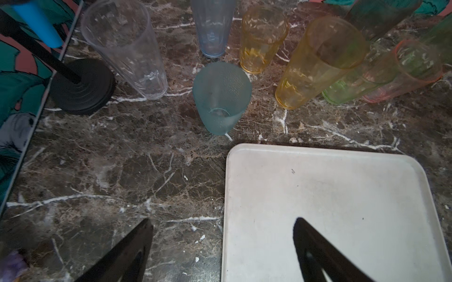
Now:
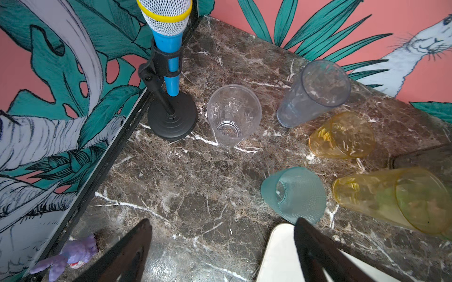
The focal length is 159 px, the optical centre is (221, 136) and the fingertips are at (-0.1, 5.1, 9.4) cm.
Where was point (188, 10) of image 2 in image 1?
out of view
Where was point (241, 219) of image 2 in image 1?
[194, 161]
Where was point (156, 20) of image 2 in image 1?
out of view
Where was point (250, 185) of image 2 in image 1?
[194, 125]
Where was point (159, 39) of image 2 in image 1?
out of view
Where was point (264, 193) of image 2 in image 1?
[206, 123]
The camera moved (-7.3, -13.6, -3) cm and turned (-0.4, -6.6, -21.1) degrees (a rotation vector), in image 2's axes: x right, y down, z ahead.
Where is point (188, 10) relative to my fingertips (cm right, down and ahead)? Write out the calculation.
Same point in image 1: out of view, so can't triangulate
Estimated depth ~ 16.3 cm
Right of the camera ~ -3.3 cm
Down from the camera ~ -12.1 cm
Offset = (right, down, depth) - fingertips = (-3.3, -12.1, 16.3) - (-0.1, 5.1, 9.4) = (-3.2, -17.2, 6.9) cm
Would closing now pinch that exact spot? no
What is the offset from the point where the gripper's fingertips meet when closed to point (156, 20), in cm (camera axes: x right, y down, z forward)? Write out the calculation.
Same point in image 1: out of view, so can't triangulate
Estimated depth ~ 15.7 cm
Right of the camera ~ -6.3 cm
Down from the camera ~ -10.7 cm
Offset = (right, down, depth) - fingertips = (-6.3, -10.7, 15.7) - (-0.1, 5.1, 9.4) = (-6.2, -15.8, 6.3) cm
Would closing now pinch that exact spot? no
